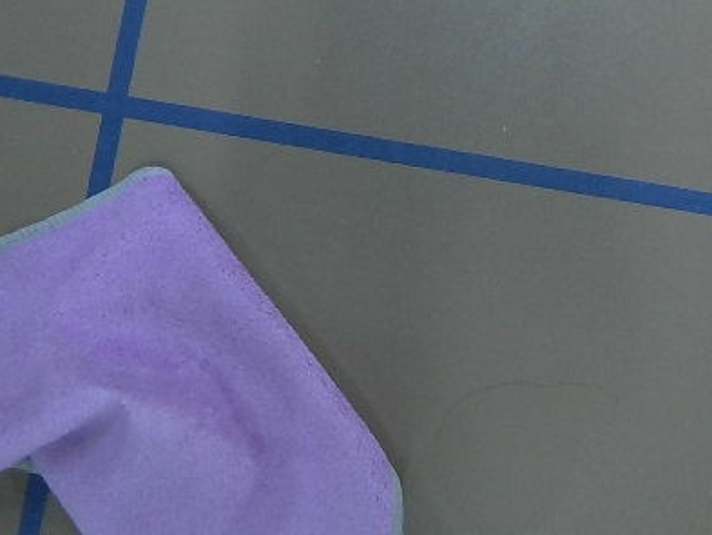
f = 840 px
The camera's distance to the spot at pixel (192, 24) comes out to 392 millimeters.
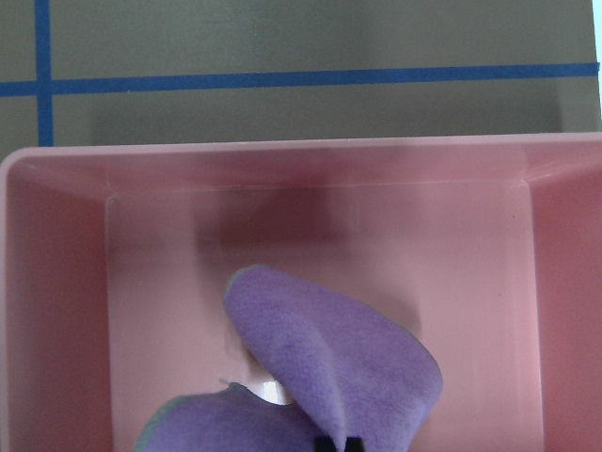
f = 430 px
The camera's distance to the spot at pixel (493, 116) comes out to 317 millimeters.
